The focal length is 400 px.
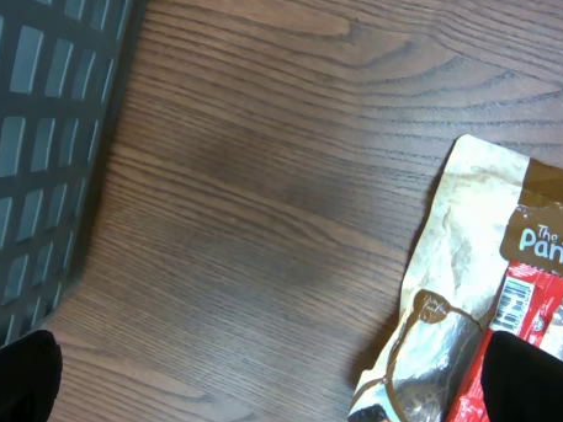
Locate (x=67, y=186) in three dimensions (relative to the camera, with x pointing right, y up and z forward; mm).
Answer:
(-121, 14, 220)

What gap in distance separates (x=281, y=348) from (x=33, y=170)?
20.0 cm

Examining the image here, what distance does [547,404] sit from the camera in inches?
2.75

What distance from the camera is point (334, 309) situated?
0.281 m

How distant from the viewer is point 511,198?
240 mm

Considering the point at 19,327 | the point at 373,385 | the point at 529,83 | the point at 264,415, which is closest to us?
the point at 19,327

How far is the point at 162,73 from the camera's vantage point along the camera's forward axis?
0.270 m

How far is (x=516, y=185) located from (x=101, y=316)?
1.000 feet

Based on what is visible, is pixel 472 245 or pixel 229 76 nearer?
pixel 472 245

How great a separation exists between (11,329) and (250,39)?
0.221 meters

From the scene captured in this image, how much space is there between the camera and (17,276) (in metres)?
0.197

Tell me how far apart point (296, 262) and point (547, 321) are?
0.497ft

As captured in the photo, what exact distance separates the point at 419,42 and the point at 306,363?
0.228 meters

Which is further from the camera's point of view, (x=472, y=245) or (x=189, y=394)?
(x=189, y=394)

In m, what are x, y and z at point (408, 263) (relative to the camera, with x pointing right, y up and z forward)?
(0.084, -0.035, 0.269)

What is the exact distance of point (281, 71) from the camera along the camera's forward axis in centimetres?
26.0

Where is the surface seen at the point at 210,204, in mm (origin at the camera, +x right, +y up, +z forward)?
(-51, 4, 281)

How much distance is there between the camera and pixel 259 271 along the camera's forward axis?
0.284 m

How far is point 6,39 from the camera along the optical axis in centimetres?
13.5

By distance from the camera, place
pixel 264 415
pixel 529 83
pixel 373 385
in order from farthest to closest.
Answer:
1. pixel 264 415
2. pixel 373 385
3. pixel 529 83

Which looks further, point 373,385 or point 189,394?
point 189,394

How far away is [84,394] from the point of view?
1.057 ft

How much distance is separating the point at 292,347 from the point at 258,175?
12.7 centimetres
